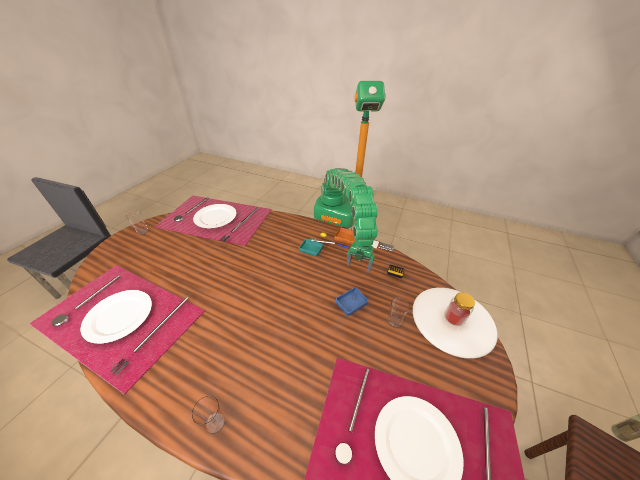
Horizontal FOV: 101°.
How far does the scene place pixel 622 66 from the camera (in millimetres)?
2204

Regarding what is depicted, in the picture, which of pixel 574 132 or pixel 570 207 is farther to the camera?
pixel 570 207

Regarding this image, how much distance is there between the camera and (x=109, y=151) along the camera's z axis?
11.025 ft

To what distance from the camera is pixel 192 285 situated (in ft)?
4.868

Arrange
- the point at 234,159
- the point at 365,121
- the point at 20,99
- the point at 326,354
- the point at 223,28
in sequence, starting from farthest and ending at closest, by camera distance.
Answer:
the point at 234,159
the point at 223,28
the point at 20,99
the point at 365,121
the point at 326,354

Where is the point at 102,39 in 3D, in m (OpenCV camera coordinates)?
(-2.442, -2.251, 2.989)

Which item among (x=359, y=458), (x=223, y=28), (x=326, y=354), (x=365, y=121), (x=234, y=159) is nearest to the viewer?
(x=359, y=458)

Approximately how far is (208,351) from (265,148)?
137.73 inches

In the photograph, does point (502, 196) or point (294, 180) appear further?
point (294, 180)

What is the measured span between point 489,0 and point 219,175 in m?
3.630

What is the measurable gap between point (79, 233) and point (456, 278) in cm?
335.2

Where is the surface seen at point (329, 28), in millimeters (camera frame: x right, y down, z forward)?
(102, -2265, 2850)

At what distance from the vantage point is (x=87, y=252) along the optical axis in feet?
6.767

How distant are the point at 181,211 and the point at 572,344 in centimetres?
317.6

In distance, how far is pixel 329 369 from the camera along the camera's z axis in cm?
114.9

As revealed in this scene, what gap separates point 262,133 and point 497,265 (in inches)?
136.87

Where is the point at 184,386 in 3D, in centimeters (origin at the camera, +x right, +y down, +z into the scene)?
(-55.4, 59.9, 108.8)

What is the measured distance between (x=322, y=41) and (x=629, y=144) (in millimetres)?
3168

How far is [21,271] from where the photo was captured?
2538 millimetres

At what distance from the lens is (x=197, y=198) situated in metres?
2.144

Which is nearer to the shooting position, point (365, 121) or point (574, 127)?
point (365, 121)

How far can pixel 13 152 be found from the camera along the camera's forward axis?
8.486ft

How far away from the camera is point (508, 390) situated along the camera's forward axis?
3.600 ft
